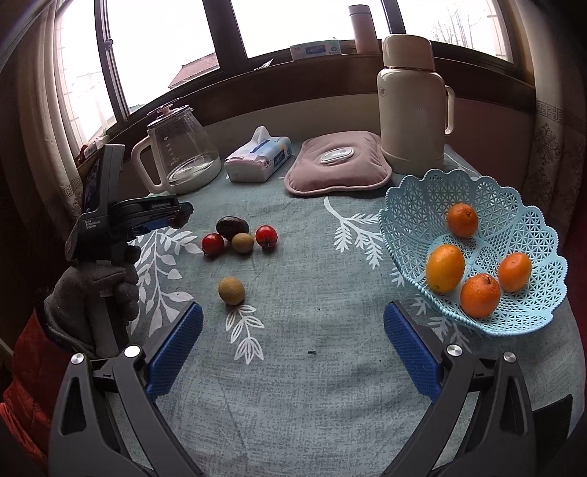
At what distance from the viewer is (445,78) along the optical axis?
381 millimetres

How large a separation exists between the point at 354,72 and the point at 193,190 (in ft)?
1.61

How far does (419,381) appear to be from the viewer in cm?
6.5

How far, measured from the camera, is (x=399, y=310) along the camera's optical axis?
9.6 cm

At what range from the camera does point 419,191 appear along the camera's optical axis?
23.0cm

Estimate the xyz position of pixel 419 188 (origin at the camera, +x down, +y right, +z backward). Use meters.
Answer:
(-0.061, 0.150, -0.229)

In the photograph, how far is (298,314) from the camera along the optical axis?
19.5 centimetres

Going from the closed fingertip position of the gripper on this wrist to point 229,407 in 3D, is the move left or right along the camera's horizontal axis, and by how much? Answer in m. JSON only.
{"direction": "left", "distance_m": 0.050}

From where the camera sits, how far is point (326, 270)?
0.744 ft

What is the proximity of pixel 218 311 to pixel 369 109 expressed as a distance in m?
0.57

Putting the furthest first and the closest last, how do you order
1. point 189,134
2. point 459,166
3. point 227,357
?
point 189,134 > point 459,166 > point 227,357

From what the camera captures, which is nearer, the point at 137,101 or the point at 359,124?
the point at 359,124

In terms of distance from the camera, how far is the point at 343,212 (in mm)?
286

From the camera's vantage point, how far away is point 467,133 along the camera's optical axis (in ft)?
1.53

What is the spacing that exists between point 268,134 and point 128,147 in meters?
0.57

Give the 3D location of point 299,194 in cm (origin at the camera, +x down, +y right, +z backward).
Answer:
(-6.9, 1.3, -33.1)

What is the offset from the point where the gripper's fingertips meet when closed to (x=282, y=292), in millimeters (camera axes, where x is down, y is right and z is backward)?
(14, -10, -91)

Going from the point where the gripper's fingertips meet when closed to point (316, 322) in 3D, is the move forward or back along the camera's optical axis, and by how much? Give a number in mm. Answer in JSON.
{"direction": "forward", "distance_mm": 55}

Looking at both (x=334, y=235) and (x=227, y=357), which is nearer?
(x=227, y=357)

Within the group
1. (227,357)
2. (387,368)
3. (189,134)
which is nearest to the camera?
(387,368)

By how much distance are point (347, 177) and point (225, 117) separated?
17.40 inches

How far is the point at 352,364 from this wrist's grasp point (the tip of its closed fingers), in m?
0.08

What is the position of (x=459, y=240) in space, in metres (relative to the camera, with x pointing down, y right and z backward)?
(0.000, 0.192, -0.206)

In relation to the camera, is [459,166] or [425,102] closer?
[425,102]

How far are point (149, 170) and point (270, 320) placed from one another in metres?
0.74

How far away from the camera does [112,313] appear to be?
15.9cm

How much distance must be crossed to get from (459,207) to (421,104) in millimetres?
182
